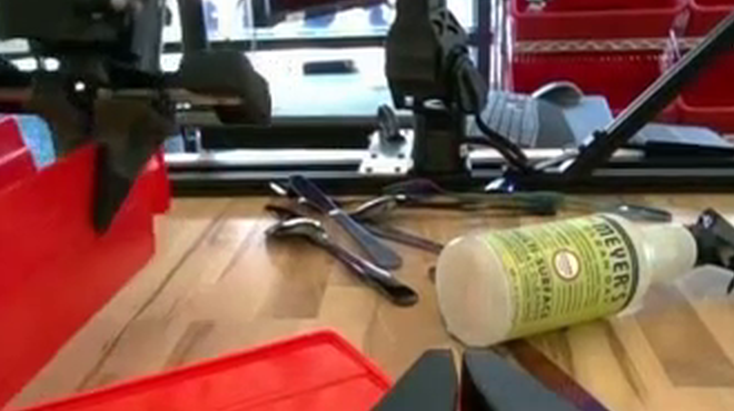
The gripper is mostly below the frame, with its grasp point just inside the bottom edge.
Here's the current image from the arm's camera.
> Where is the bottle left-right relative to the gripper fingers, and how far? (Unit: inches) No need to be exact. Leave out the unit. Count right as positive.
3
> How far does the hand have to reach forward to get level with the bottle? (Unit: inches) No need to be exact. Leave out the unit.
12
